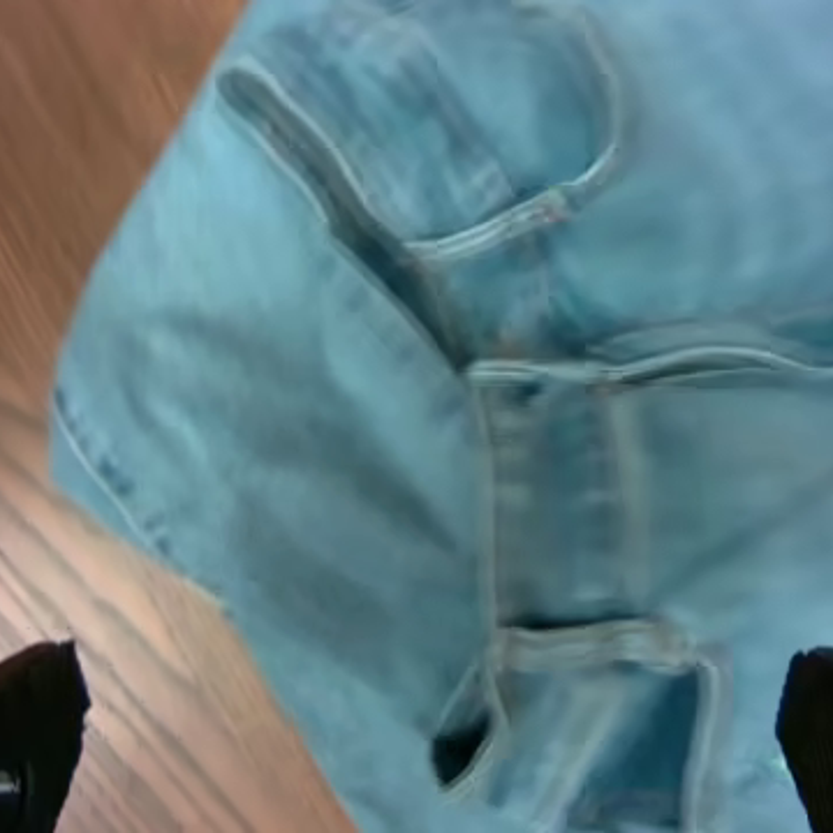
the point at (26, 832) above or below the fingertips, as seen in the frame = below
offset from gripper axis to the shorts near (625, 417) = right: 7.0cm, then down: 4.4cm
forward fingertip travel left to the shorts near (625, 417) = 17.8cm
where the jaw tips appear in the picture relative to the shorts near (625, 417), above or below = below
